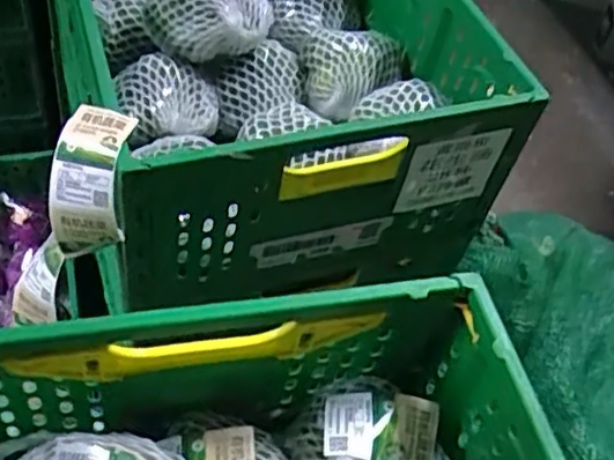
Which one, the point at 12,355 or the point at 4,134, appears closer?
the point at 12,355

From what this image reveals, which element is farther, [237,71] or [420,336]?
[237,71]

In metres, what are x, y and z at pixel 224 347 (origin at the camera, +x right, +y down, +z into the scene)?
(-0.059, 0.083, 0.518)

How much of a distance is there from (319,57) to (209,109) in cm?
15.0

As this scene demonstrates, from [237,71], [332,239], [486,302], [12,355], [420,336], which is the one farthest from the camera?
[237,71]

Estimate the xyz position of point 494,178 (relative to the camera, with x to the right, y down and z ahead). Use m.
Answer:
(0.186, -0.052, 0.736)

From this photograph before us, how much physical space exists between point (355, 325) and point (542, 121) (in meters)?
1.727

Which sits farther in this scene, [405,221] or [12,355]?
[405,221]

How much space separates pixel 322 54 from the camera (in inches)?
33.35

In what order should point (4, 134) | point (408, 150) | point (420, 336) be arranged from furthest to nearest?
point (4, 134), point (408, 150), point (420, 336)

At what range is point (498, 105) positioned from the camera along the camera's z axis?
2.132 feet

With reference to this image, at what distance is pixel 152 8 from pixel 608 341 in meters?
0.771

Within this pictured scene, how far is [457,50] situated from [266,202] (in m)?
0.286

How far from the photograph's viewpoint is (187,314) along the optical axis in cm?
47.3

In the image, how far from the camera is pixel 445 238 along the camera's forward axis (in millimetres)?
816

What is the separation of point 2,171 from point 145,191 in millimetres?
959

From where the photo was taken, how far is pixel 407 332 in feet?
1.871

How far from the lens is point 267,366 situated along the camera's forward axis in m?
0.596

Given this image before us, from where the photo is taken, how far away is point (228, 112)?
0.829 meters

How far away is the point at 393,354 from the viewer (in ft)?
1.984

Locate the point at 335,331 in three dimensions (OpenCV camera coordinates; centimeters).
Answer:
(2.0, 7.3, 53.4)

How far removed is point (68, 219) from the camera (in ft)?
1.905

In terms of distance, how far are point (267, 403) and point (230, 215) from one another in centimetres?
16.6
